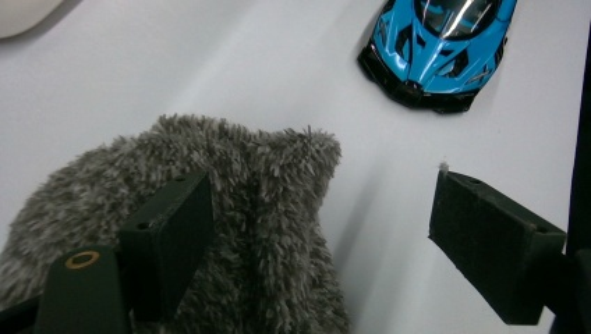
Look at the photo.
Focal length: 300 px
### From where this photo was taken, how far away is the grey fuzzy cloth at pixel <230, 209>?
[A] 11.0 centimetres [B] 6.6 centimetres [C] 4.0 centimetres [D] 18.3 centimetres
A

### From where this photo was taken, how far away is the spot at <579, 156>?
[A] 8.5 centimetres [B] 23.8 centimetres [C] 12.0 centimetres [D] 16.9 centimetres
D

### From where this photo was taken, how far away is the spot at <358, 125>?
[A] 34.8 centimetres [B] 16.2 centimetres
B

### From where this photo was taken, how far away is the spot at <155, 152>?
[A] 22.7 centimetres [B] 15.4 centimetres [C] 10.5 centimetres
C

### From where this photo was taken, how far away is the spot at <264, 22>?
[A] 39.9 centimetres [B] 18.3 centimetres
B

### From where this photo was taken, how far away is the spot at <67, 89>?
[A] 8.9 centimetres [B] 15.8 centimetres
B

